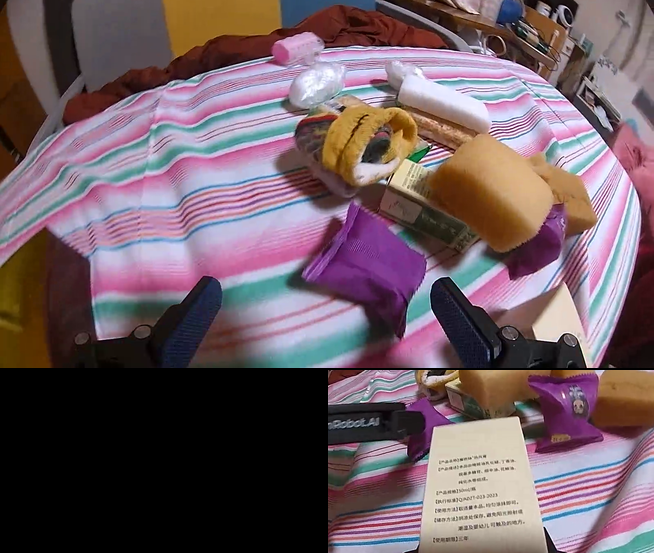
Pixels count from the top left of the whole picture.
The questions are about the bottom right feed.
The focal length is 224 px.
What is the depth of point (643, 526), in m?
0.114
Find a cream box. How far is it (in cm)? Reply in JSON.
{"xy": [483, 509], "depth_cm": 8.9}
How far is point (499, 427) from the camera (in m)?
0.117
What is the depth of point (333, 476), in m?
0.227
